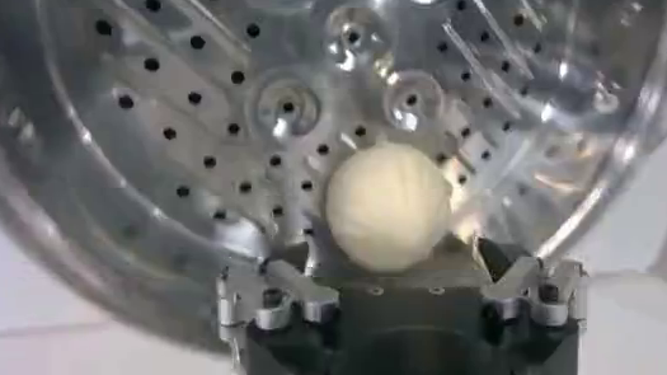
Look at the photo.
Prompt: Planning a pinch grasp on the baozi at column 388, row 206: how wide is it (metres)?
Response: 0.070 metres

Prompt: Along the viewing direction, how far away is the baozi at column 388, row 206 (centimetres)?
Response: 21.7 centimetres

